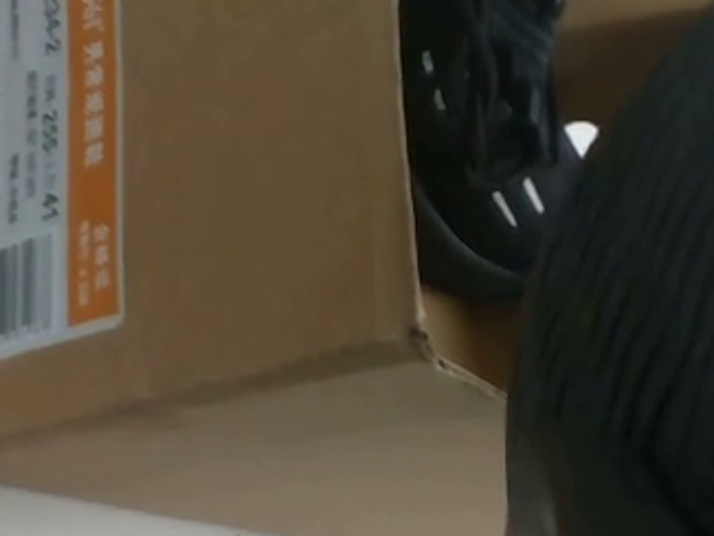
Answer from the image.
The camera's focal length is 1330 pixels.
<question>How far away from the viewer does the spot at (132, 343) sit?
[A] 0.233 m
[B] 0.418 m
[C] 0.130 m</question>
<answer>A</answer>
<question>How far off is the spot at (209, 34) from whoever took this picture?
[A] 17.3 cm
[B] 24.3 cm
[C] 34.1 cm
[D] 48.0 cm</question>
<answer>B</answer>
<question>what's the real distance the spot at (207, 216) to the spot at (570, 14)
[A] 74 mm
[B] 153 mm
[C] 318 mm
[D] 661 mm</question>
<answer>C</answer>
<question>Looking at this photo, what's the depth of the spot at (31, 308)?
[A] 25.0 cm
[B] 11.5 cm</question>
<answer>A</answer>
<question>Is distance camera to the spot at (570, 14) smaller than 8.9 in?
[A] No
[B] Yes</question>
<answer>A</answer>
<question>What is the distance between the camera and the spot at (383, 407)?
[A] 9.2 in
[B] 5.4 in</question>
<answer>A</answer>
